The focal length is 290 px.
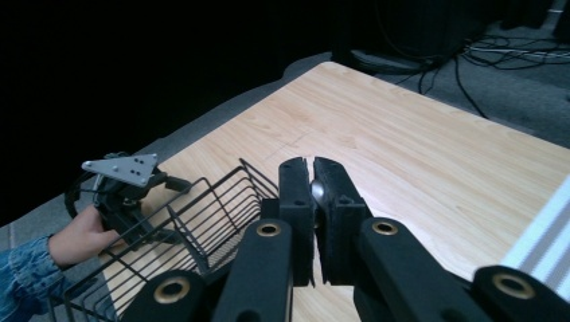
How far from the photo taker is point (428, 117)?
502 millimetres

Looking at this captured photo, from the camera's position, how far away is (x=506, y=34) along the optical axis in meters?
1.77

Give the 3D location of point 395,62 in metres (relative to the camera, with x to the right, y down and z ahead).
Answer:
(0.647, -0.576, 1.678)

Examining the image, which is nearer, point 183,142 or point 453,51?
point 183,142

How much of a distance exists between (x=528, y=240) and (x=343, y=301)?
0.745ft

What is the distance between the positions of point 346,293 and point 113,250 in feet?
1.10

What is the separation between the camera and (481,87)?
1.48 m

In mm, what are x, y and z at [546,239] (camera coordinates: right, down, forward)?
(302, 89, 333)

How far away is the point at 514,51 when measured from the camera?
5.330ft

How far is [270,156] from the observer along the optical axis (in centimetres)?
51.0

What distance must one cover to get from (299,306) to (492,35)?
2.14 metres

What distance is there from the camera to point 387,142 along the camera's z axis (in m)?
0.48

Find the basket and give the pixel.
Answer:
(202, 215)

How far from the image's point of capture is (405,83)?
1616 millimetres

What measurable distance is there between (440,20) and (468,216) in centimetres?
140.8

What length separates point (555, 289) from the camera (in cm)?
30.0

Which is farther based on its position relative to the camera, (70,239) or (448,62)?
(448,62)

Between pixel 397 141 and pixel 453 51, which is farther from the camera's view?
pixel 453 51
